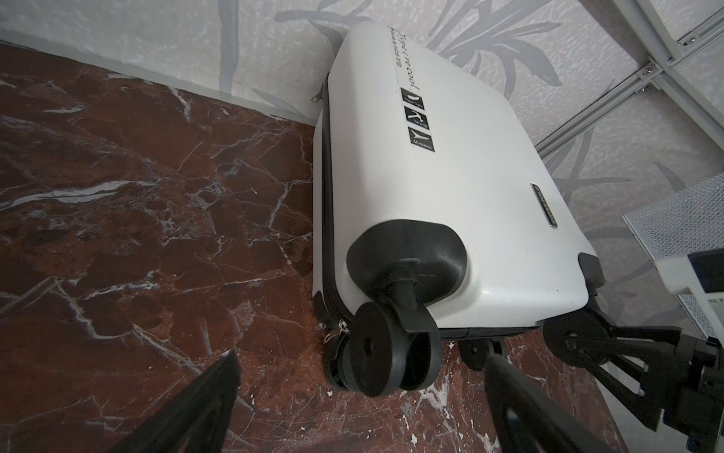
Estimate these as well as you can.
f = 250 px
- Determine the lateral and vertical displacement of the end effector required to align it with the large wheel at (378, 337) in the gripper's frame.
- 1.3 centimeters to the right, then 5.2 centimeters down
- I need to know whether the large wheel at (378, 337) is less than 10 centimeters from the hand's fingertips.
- yep
